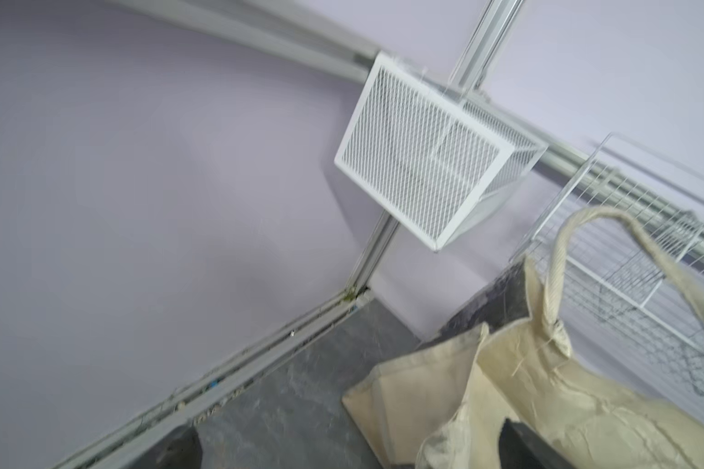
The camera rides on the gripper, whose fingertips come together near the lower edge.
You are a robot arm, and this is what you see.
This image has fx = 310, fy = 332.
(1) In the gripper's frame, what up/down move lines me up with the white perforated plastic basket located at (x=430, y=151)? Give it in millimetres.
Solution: It's 54 millimetres up in the gripper's frame.
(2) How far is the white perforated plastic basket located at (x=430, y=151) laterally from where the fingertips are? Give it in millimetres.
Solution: Maybe 79 millimetres right.
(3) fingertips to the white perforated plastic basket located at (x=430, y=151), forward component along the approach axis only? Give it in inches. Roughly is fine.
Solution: Roughly 8 inches.
